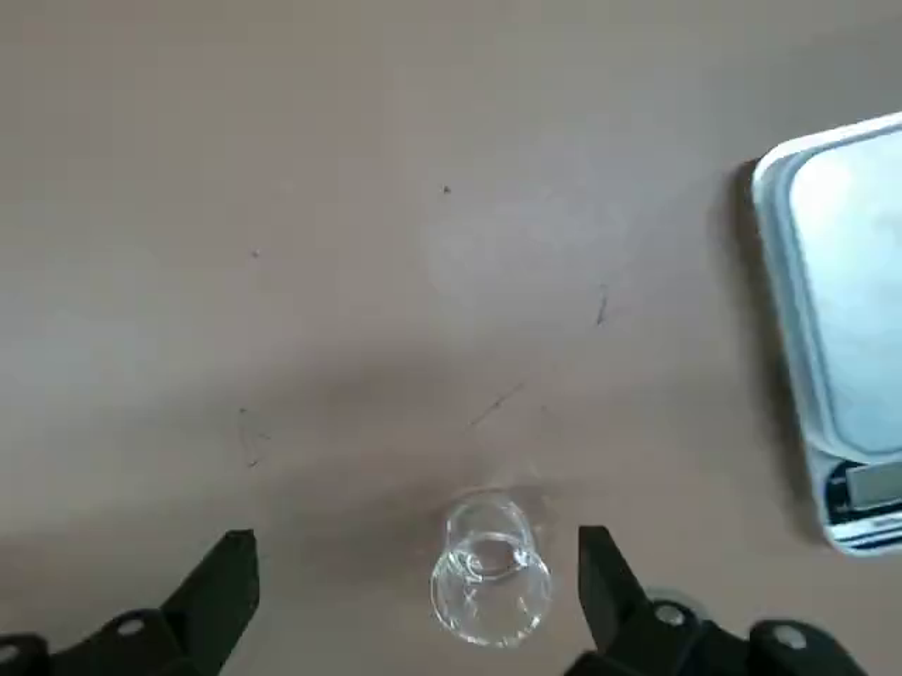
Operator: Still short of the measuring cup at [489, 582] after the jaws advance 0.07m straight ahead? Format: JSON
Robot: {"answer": true}
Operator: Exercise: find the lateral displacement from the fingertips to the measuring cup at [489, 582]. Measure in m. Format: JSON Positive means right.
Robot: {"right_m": 0.028}
